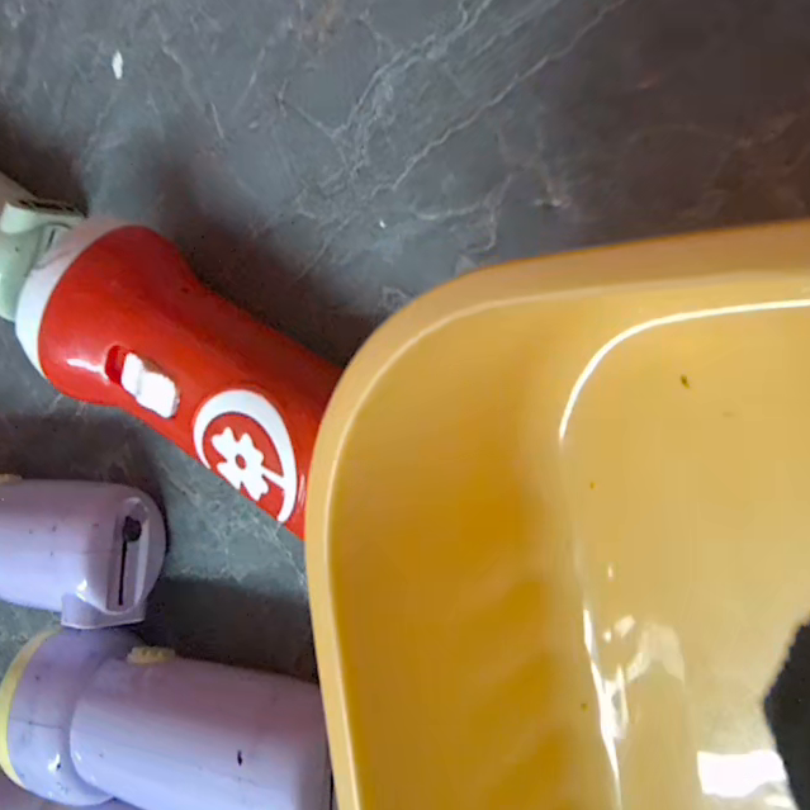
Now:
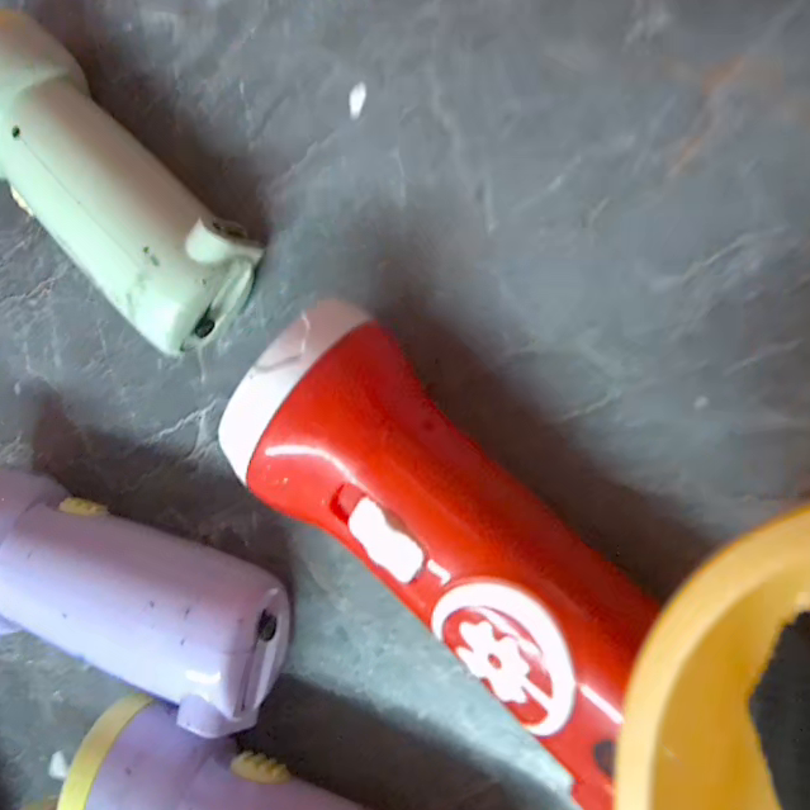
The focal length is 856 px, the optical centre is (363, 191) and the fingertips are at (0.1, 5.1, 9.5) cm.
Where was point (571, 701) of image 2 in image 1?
[290, 489]
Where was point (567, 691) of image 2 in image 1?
[286, 481]
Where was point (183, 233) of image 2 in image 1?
out of view
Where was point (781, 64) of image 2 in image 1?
out of view
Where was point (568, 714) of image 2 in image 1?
[295, 490]
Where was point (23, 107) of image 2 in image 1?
out of view
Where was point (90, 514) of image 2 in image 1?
[5, 482]
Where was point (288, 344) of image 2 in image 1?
[46, 265]
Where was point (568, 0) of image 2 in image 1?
out of view
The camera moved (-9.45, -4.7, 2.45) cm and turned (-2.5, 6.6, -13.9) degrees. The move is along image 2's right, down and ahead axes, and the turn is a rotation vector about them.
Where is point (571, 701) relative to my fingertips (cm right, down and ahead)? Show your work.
Same point in image 1: (290, 489)
Lens distortion: small
Without the rotation = (290, 489) rotated by (2.5, -6.6, 13.9) degrees = (126, 416)
Parallax in x = 126 - 571 = -445 px
Pixels from centre = 126 - 363 = -237 px
Depth = (focal length * move right - pixels from centre * move ahead) / parallax = (856 * (-9.45) - (-237) * 2.45) / (-445) = (-8089.2 - (-580.65)) / (-445) = -7508.55 / (-445) = 16.9 cm
Right of the camera ~ 4.1 cm
Down from the camera ~ 9.4 cm
From the fingertips = (right, down, depth) - fingertips = (4.1, 9.4, 16.9) - (0.1, 5.1, 9.5) = (4.0, 4.3, 7.4) cm
Is that point where the fingertips would close? no
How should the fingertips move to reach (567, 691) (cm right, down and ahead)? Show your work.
Same point in image 1: (286, 481)
Lens distortion: small
Without the rotation = (286, 481) rotated by (2.5, -6.6, 13.9) degrees = (124, 407)
Parallax in x = 124 - 567 = -443 px
Pixels from centre = 124 - 363 = -239 px
Depth = (focal length * move right - pixels from centre * move ahead) / parallax = (856 * (-9.45) - (-239) * 2.45) / (-443) = (-8089.2 - (-585.55)) / (-443) = -7503.65 / (-443) = 16.9 cm
Right of the camera ~ 4.0 cm
Down from the camera ~ 9.2 cm
From the fingertips = (right, down, depth) - fingertips = (4.0, 9.2, 16.9) - (0.1, 5.1, 9.5) = (3.9, 4.1, 7.4) cm
Is that point where the fingertips would close? no
